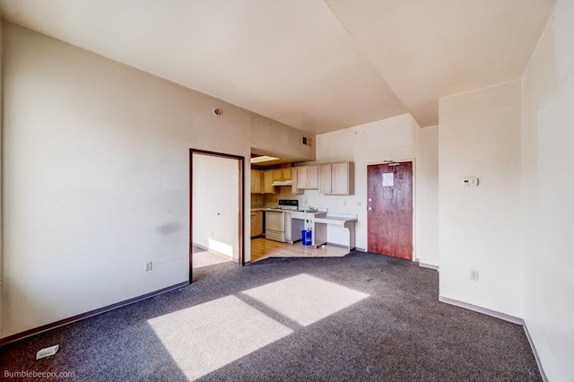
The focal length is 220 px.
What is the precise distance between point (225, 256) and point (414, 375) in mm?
3874

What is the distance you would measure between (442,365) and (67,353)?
3.16 m

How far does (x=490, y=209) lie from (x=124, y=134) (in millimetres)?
4405

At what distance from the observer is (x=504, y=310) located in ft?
8.02

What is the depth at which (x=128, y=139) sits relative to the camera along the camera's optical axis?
2811 millimetres

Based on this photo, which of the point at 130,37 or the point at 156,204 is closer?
the point at 130,37

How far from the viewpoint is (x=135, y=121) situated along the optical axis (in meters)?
2.88

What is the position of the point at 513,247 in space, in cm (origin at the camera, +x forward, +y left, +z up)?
(239, -242, -61)

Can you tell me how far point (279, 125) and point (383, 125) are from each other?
2.29 metres

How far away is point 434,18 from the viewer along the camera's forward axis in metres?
1.59

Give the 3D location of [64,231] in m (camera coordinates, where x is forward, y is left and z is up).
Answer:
(2.37, 2.36, -0.43)

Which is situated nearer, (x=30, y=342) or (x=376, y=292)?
(x=30, y=342)

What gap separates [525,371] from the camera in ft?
5.65

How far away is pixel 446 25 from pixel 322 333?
2810mm

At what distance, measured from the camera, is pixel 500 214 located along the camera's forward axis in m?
2.46

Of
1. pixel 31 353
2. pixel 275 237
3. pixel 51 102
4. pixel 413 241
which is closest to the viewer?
pixel 31 353

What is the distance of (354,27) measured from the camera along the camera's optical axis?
1.67 m

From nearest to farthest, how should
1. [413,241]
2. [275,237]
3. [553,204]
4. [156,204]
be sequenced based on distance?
[553,204], [156,204], [413,241], [275,237]

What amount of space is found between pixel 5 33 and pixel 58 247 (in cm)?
211

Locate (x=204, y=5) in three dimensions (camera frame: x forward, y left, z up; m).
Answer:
(1.87, 0.68, 1.54)

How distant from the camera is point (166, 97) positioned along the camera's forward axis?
3.17 meters

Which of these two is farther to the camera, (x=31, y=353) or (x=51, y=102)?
(x=51, y=102)

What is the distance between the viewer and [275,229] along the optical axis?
249 inches
